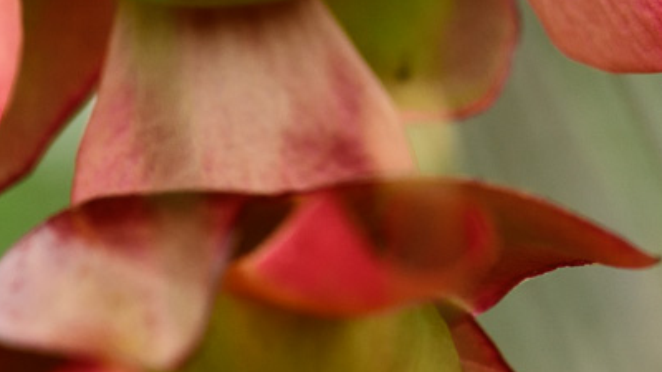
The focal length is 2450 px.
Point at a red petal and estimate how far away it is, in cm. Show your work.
Pixel: (417, 247)
Opposite edges: (232, 267), (646, 253)
Apparent span = √((646 − 232)² + (267 − 253)²) = 414 px
Real span ≈ 2.1 cm
Distance = focal length × real span / apparent span = 2450 × 2.1 / 414 = 12.4 cm
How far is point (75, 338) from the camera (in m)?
0.121
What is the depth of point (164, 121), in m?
0.144
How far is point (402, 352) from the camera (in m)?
0.132
